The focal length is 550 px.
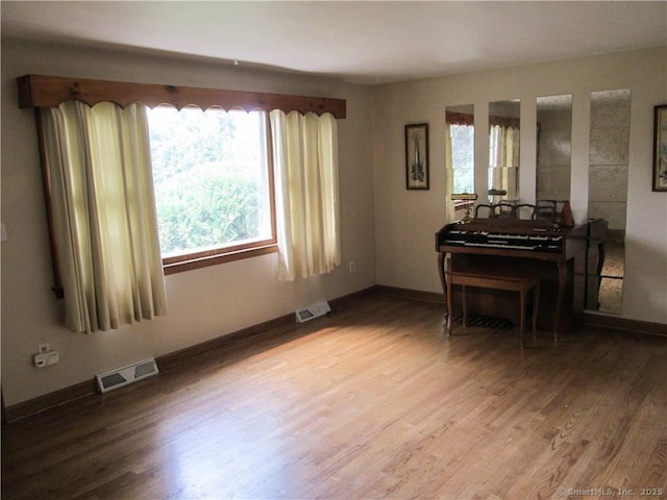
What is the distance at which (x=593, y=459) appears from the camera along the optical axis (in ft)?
8.77

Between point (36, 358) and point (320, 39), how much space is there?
2.63 m

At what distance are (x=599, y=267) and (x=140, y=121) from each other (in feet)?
12.4

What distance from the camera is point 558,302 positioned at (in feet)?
14.1

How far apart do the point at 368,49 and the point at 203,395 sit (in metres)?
2.58

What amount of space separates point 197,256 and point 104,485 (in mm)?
1969

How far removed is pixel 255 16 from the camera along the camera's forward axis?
112 inches

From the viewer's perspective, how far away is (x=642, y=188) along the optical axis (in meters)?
4.30

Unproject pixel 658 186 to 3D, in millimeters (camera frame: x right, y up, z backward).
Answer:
(2490, 484, -4223)

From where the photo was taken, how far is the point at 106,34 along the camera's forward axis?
10.3 ft

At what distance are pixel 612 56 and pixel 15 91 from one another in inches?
167

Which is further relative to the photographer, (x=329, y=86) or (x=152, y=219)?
(x=329, y=86)

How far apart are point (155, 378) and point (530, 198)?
3.44 metres

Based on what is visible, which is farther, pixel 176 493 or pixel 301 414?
pixel 301 414

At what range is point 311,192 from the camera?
4965 millimetres

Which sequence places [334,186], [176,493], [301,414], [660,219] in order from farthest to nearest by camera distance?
1. [334,186]
2. [660,219]
3. [301,414]
4. [176,493]

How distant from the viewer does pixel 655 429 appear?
2924 millimetres

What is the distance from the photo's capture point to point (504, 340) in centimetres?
441

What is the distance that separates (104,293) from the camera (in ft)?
11.6

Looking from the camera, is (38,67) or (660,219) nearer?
(38,67)

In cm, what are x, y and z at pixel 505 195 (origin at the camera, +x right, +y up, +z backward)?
(156, 50, -499)

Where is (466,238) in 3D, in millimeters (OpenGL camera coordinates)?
(1136, 102, -4707)

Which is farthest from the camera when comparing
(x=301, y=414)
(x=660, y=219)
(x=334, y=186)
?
(x=334, y=186)
